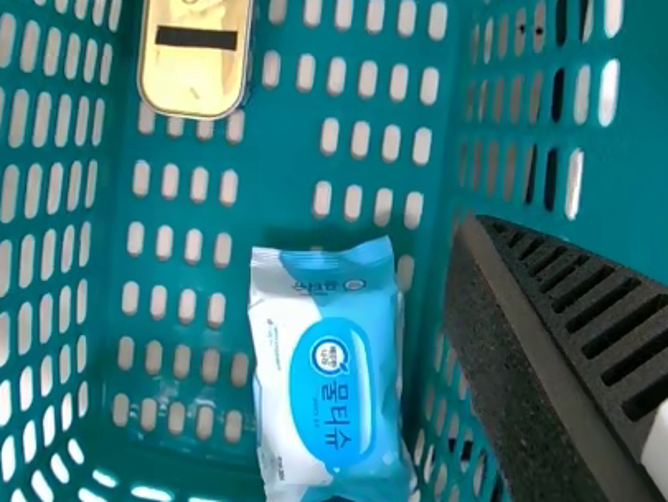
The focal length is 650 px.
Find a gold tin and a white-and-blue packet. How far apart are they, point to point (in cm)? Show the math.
Gold tin: at (197, 23), depth: about 33.2 cm
White-and-blue packet: at (329, 378), depth: about 33.4 cm
Difference across the image: about 19.6 cm
Depth difference = 33.4 - 33.2 = 0.2 cm
Distance = sqrt(difference across the image^2 + depth difference^2) = sqrt(19.6^2 + 0.2^2) = 19.6 cm
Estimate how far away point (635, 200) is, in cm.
19.2
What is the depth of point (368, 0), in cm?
37.1
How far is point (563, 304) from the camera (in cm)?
9.2
